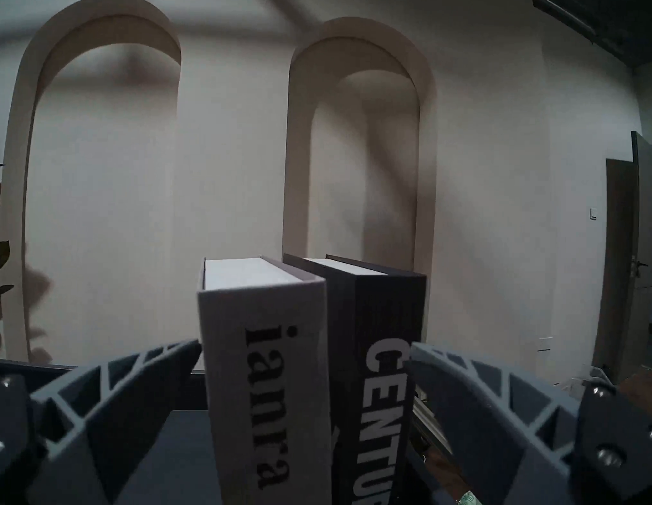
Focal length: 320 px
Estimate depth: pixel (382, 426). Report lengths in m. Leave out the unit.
0.18
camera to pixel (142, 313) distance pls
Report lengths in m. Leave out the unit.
1.45
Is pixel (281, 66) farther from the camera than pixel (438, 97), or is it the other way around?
pixel (438, 97)
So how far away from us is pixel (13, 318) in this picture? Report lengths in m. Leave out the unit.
1.17
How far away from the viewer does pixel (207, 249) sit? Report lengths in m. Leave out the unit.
1.35
